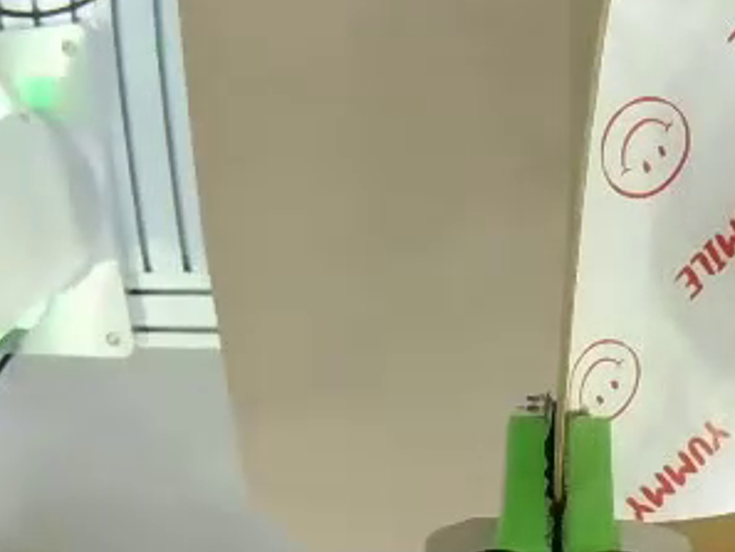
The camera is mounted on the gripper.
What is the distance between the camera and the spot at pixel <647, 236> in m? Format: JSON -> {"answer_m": 0.156}
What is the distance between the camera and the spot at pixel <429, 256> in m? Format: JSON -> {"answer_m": 0.409}
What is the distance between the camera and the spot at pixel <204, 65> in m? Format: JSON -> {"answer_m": 0.389}
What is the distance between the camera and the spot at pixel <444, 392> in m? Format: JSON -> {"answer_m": 0.437}
